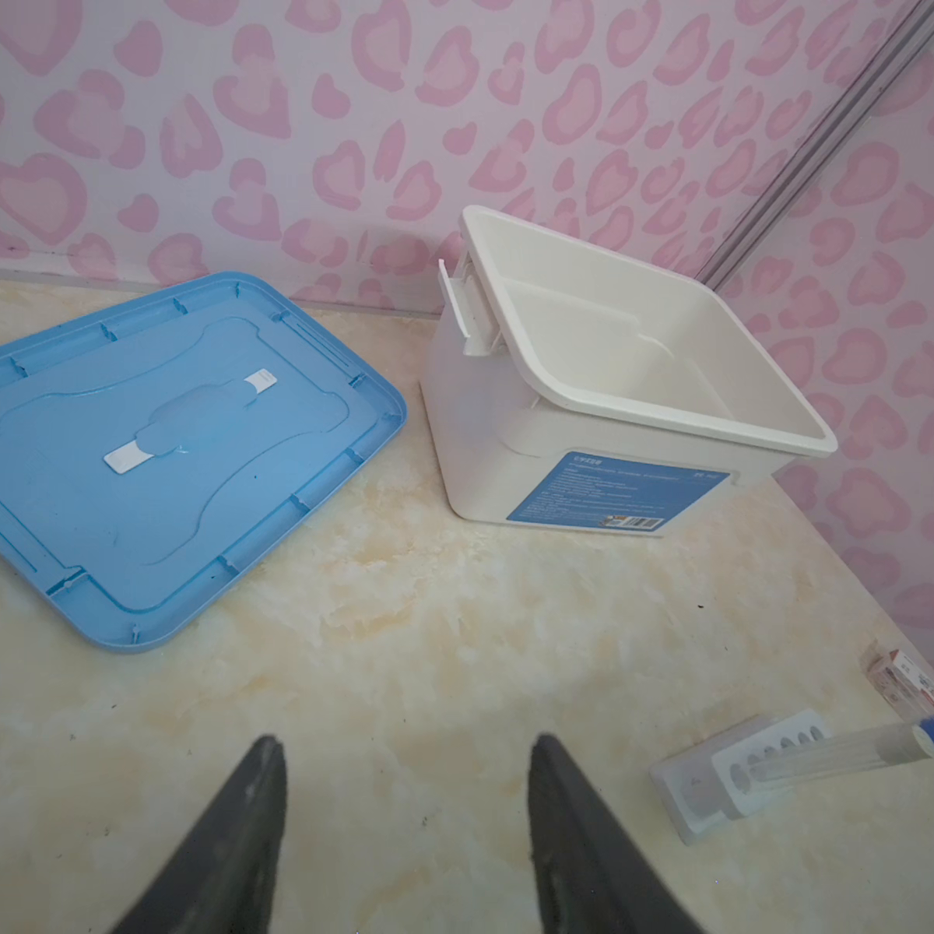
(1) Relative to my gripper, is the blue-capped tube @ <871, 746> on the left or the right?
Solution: right
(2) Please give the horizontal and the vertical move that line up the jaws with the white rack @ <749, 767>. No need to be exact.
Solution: right: 25 centimeters, down: 26 centimeters
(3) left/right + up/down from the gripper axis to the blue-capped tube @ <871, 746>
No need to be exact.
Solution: right: 27 centimeters, down: 18 centimeters
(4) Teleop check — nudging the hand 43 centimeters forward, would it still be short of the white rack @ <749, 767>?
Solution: no
